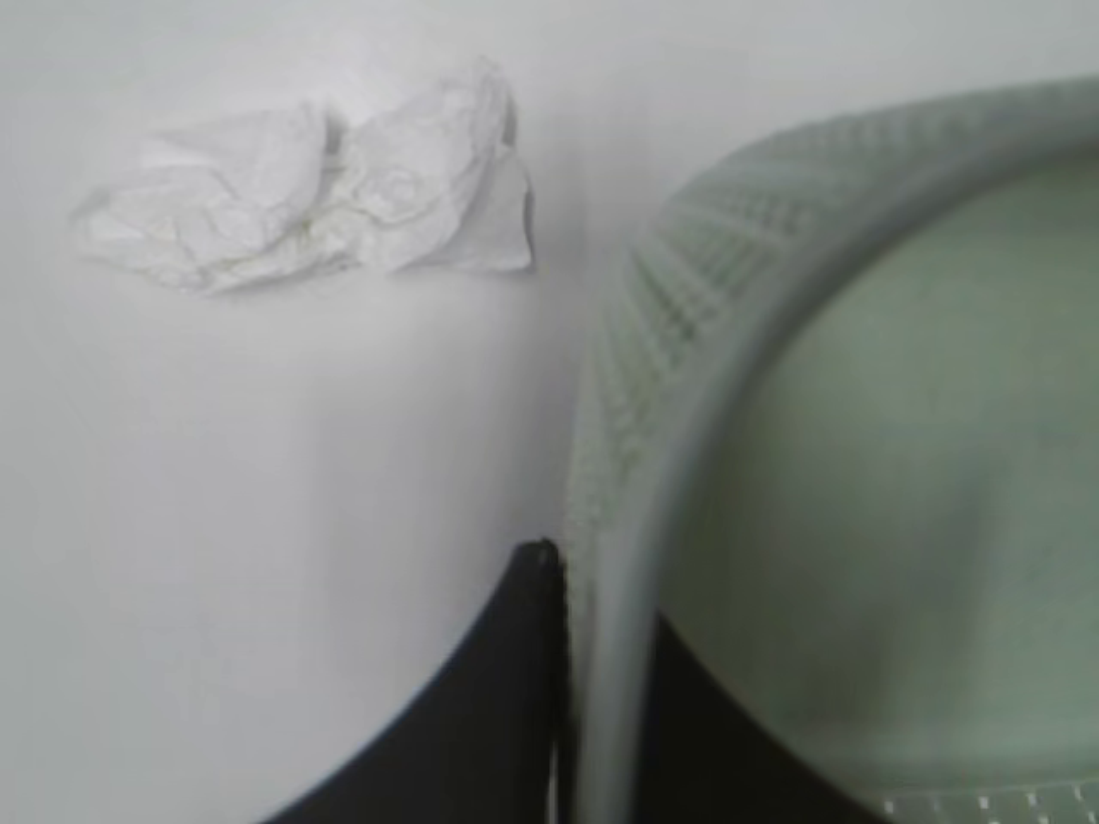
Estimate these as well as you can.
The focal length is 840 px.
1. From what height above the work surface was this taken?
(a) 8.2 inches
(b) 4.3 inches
a
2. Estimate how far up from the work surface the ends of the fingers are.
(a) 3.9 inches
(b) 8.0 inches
a
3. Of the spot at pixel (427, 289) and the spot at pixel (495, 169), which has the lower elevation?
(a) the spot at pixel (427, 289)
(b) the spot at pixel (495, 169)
a
